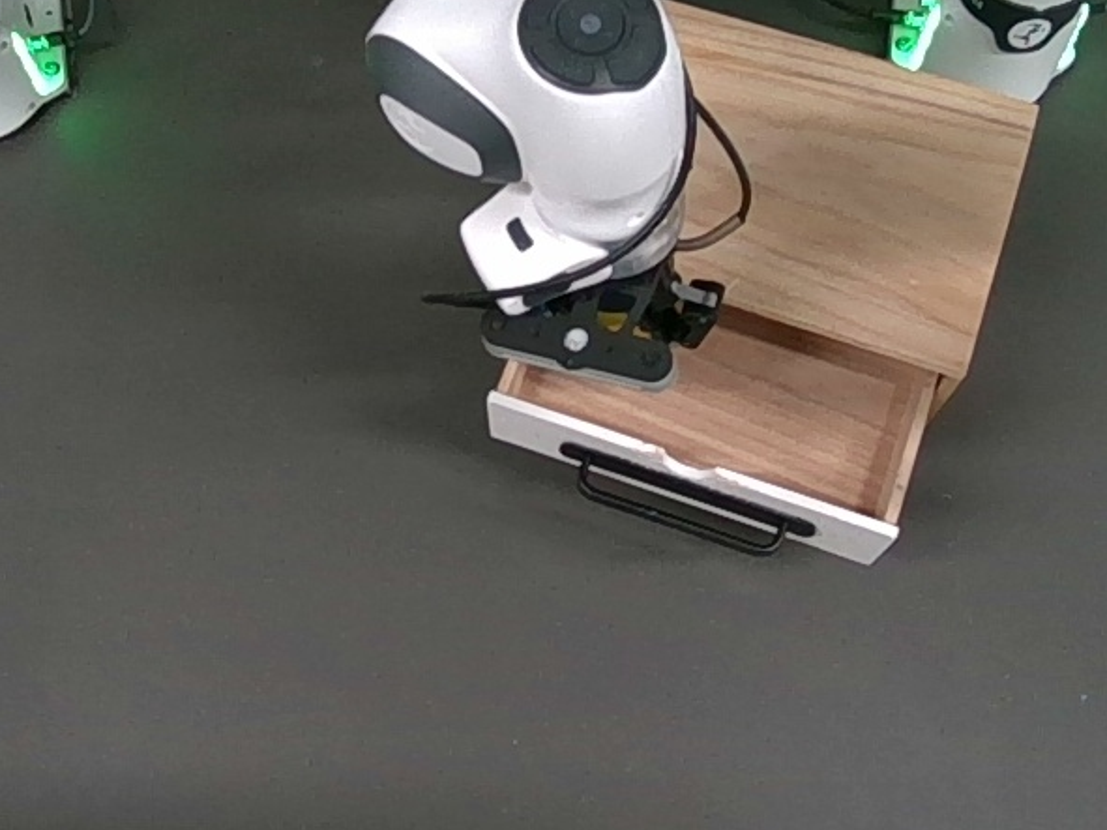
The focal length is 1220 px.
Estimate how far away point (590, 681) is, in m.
1.05
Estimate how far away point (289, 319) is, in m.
1.18
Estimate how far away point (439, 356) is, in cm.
116.2
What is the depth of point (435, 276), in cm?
119.2
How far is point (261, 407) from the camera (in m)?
1.15
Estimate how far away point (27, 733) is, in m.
1.05
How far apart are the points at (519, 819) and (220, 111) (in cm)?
77.1
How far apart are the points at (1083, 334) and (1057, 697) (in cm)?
35.0
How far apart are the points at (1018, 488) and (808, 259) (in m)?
0.33
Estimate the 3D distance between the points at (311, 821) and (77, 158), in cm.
71.4
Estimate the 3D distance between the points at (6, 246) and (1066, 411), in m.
1.02
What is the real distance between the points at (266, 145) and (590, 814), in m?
0.73
